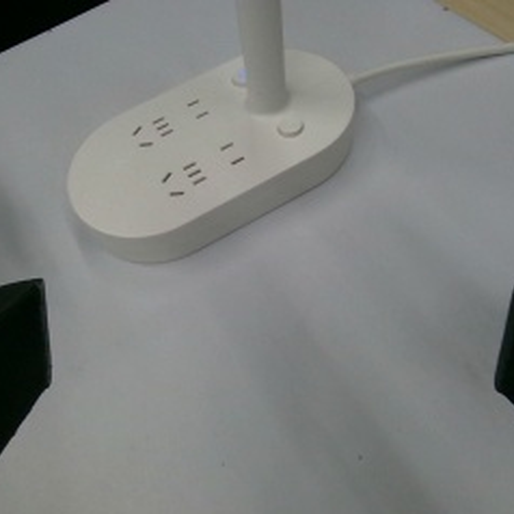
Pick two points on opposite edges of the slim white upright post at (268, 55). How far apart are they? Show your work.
Physical size: about 2.2 cm
Edges: (242, 57), (283, 54)
Size in the image = sqrt((283 - 242)^2 + (57 - 54)^2) = 41 px
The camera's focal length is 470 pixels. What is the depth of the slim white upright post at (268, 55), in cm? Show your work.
Distance = focal length * physical size / size in the image = 470 * 2.2 / 41 = 25.2 cm
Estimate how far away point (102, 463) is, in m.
0.225
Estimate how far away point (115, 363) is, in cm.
24.9
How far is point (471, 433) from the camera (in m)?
0.205
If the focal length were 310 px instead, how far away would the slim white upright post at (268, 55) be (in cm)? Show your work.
Distance = focal length * physical size / size in the image = 310 * 2.2 / 41 = 16.6 cm
